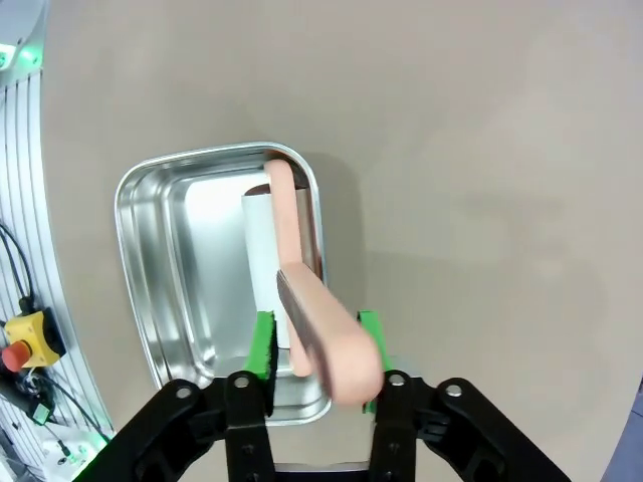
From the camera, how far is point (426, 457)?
29.7 cm
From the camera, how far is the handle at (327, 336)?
11.1 cm
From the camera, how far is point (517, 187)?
24.4 cm
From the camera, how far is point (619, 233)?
24.7 cm
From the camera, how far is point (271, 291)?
21.5 cm
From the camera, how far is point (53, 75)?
23.5 cm
